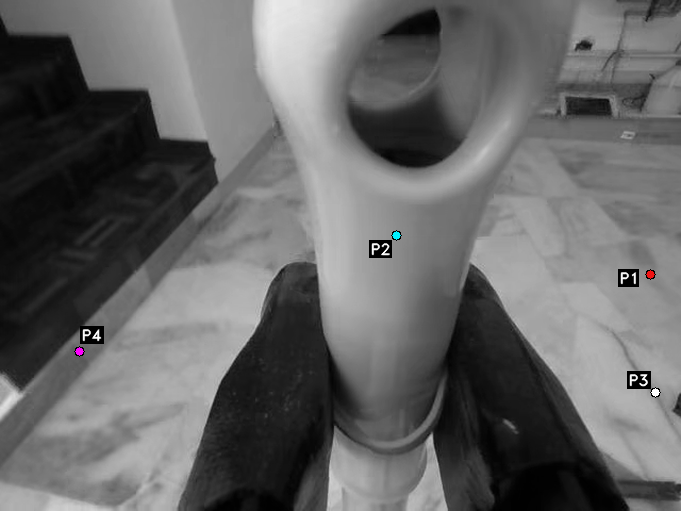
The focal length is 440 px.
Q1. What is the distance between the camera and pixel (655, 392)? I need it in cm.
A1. 89.4cm.

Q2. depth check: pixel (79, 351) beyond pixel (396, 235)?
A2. Yes.

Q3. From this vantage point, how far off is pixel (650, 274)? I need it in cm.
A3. 116.8cm.

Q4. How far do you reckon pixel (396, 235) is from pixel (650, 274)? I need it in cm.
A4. 137.7cm.

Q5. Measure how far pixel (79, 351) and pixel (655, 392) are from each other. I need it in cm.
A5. 124.9cm.

